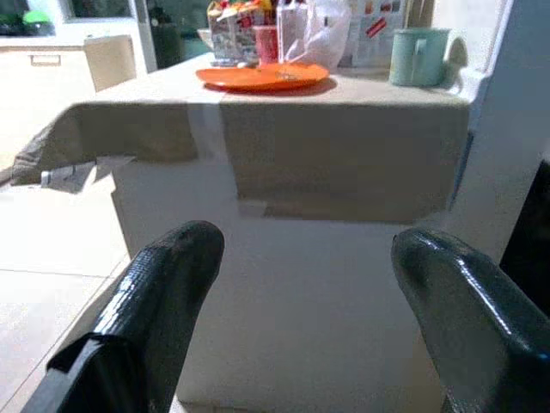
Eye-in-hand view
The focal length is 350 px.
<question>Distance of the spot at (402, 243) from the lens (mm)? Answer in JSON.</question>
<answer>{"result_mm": 98}</answer>
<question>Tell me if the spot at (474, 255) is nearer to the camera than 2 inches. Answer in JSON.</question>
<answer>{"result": false}</answer>
